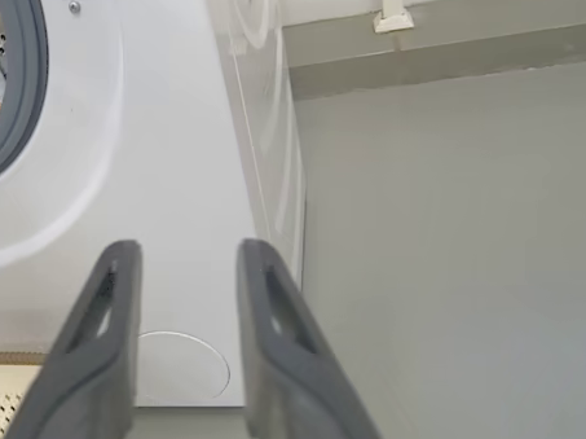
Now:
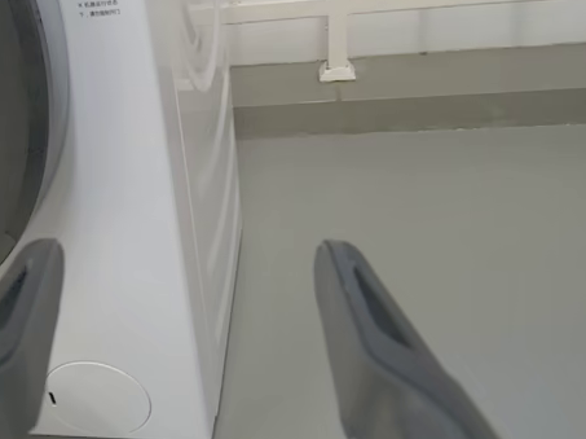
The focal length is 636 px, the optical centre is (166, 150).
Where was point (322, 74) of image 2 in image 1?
[378, 24]
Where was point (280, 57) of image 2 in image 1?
[332, 12]
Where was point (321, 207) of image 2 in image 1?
[388, 162]
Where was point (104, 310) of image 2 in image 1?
[176, 279]
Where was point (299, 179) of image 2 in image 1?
[362, 135]
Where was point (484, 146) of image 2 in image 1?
[558, 85]
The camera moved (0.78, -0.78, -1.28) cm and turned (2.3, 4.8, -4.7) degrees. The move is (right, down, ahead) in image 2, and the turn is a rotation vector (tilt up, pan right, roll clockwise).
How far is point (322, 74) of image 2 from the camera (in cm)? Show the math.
Same point in image 1: (378, 24)
Lens distortion: small
Corrected for the turn = (378, 24) rotated by (-2.3, -4.8, 4.7) degrees = (327, 68)
Shift in y = 68 - 74 = -6 px, too small to triangulate
Depth ≈ 122.5 cm
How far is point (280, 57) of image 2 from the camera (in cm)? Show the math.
Same point in image 1: (332, 12)
Lens distortion: small
Corrected for the turn = (332, 12) rotated by (-2.3, -4.8, 4.7) degrees = (285, 52)
Shift in x = 285 - 280 = 5 px, too small to triangulate
Depth ≈ 129.0 cm
